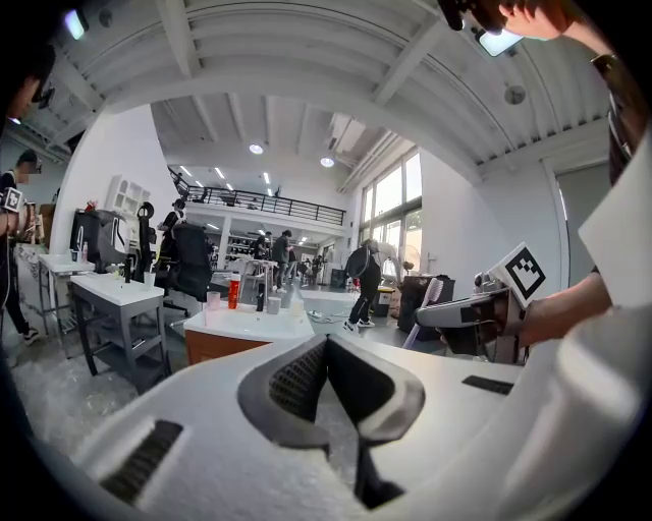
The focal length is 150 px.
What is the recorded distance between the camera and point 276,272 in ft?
12.39

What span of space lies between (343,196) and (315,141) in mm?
2779

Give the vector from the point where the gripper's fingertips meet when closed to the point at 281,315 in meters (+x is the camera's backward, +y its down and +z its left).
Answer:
(-0.800, 0.306, 0.287)

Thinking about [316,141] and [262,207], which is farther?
[262,207]

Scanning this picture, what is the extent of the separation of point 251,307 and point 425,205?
11.443 ft

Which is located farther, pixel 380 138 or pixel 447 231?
pixel 380 138

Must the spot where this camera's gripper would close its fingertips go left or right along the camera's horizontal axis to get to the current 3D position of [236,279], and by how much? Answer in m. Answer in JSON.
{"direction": "left", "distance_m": 0.551}

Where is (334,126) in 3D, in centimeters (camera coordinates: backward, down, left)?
(-391.0, -413.2, -26.5)

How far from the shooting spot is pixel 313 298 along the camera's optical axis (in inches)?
140.73

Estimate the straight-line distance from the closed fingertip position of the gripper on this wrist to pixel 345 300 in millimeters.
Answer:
3847

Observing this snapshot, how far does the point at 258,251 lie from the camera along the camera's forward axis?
4.88 meters

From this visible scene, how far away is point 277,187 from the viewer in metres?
6.33

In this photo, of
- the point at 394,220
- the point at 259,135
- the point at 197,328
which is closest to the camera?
the point at 197,328

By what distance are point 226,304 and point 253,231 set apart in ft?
21.77

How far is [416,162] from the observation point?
3435 mm

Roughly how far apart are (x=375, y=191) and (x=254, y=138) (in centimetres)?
549.0

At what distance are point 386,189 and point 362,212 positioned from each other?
1546mm

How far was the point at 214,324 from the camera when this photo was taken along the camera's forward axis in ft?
1.98

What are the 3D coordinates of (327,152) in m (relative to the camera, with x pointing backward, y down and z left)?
(-5.729, -4.526, -0.059)

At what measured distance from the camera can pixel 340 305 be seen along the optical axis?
10.490 ft

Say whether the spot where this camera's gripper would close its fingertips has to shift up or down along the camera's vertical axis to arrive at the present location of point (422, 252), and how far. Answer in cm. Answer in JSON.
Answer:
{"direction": "up", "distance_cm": 17.4}

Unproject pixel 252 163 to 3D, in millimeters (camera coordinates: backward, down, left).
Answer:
(-5516, -4053, 3125)

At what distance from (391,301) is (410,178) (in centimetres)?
337.6

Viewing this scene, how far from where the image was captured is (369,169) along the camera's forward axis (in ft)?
17.03

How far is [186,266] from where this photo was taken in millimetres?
1134

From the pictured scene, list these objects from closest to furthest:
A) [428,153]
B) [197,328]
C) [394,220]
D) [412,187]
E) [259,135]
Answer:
1. [197,328]
2. [428,153]
3. [412,187]
4. [394,220]
5. [259,135]

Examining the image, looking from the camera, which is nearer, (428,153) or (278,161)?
(428,153)
